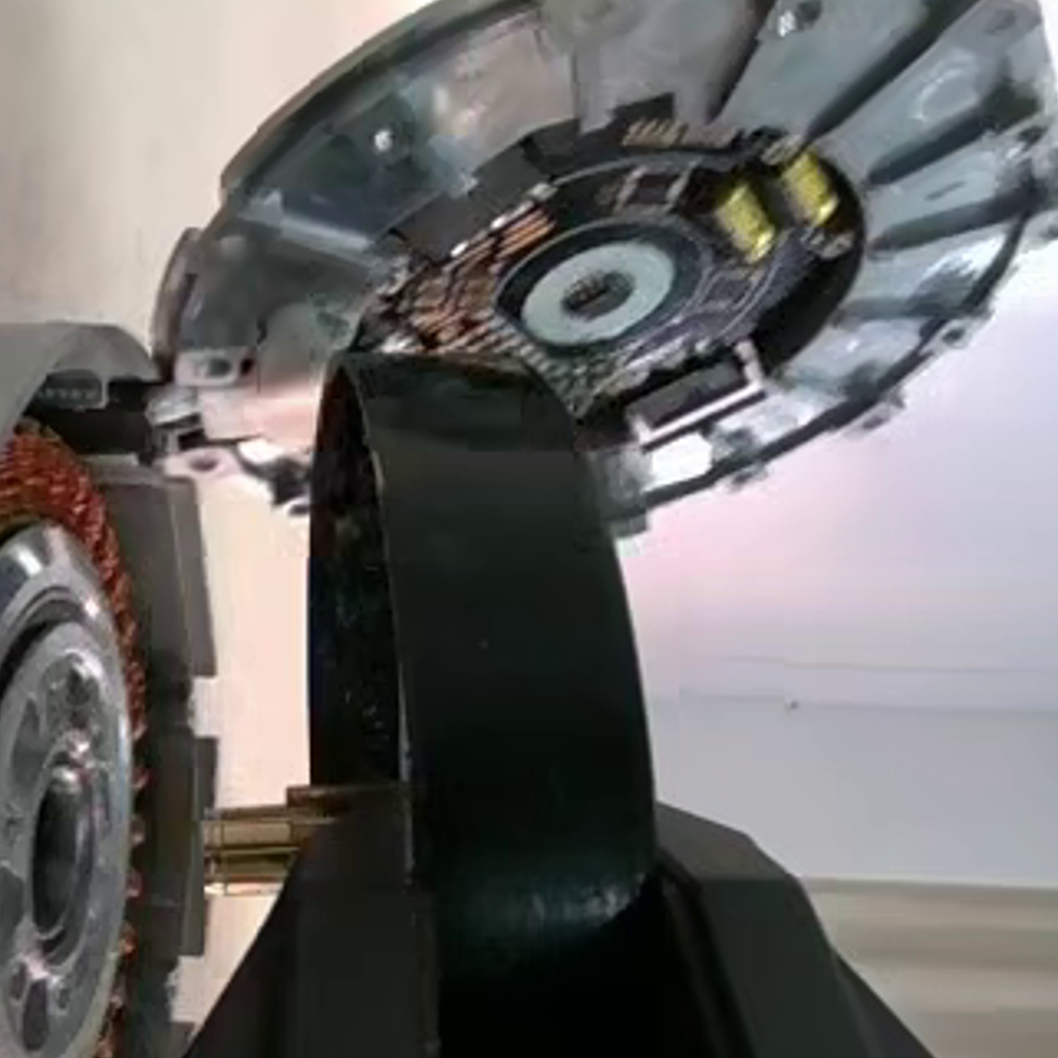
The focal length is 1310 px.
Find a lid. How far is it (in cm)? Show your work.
Pixel: (716, 179)
Opposite edges: (161, 365), (1054, 95)
Span in pixels = sqrt((1054 - 161)^2 + (365 - 95)^2) = 933 px
True span: about 8.2 cm
Distance = focal length * true span / span in pixels = 1310 * 8.2 / 933 = 11.5 cm
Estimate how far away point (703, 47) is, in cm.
10.0
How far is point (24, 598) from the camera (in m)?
0.106
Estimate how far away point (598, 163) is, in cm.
11.1
